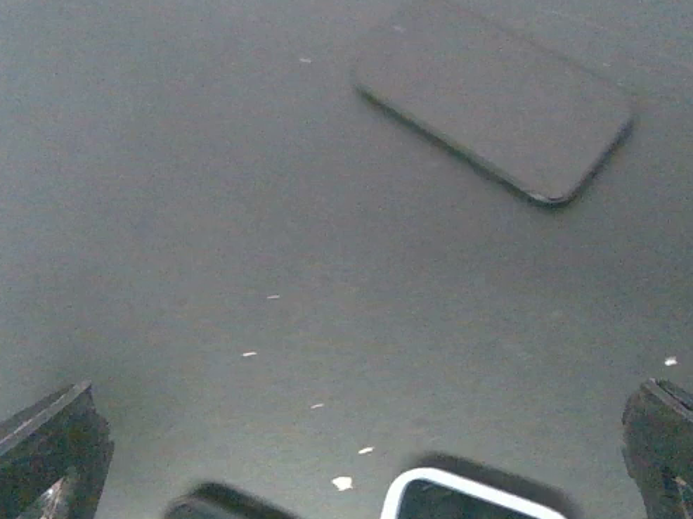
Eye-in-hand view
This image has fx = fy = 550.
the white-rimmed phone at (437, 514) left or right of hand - right
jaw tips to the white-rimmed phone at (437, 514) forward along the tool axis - 8.1 cm
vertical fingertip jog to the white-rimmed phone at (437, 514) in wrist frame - 13.7 cm down
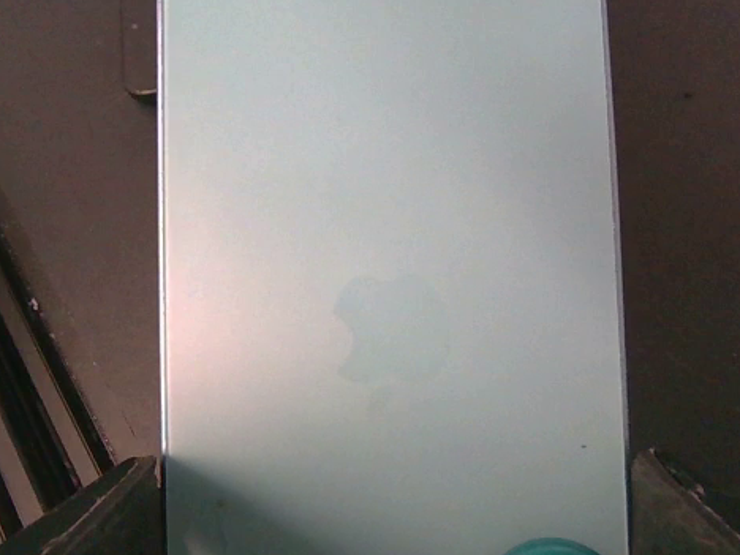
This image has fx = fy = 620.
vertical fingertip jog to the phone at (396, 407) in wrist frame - 1.5 cm up
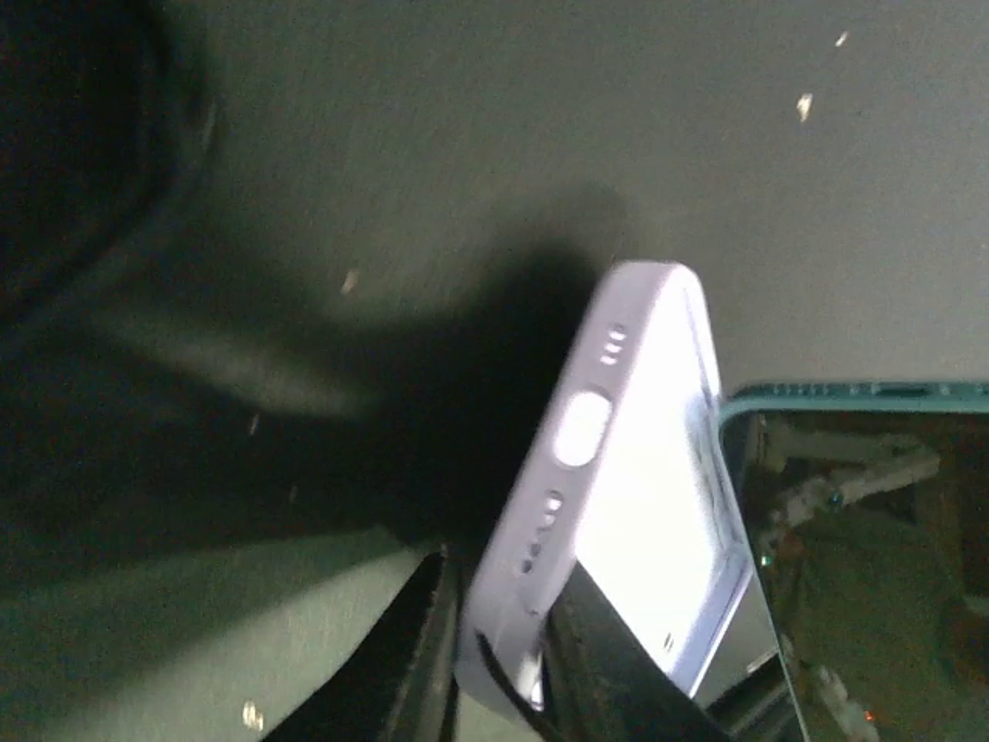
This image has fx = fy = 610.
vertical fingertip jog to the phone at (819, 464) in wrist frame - 0.4 cm up
